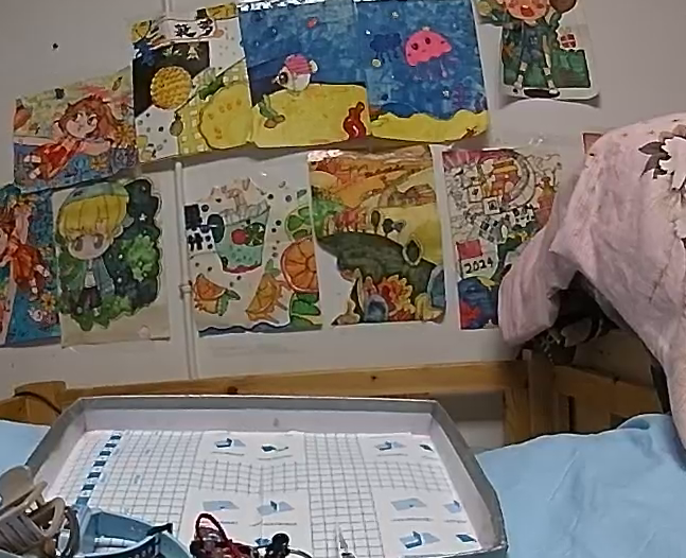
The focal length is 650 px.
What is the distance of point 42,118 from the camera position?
1389 millimetres

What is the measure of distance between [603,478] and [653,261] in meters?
0.258

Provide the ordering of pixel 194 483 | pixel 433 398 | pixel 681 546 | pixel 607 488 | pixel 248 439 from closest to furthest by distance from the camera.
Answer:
pixel 681 546 < pixel 607 488 < pixel 194 483 < pixel 248 439 < pixel 433 398

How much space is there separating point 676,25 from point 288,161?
1004mm

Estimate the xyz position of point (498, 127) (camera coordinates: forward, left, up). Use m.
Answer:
(1.355, -0.334, 0.333)

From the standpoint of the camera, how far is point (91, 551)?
1.243ft

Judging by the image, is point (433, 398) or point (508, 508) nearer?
point (508, 508)

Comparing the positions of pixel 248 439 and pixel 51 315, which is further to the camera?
pixel 51 315

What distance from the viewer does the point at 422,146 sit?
4.452 ft

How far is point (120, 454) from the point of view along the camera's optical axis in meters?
0.538

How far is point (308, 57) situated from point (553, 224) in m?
0.689

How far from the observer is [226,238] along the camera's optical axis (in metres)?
1.359

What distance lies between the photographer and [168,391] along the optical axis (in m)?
1.320

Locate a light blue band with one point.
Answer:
(126, 542)

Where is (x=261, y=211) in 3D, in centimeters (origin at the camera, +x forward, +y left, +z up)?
(135.9, 16.6, 14.3)

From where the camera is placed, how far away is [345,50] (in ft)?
4.504

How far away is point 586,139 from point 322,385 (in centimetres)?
78.8

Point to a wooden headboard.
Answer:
[350, 382]

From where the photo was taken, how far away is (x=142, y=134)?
1376mm
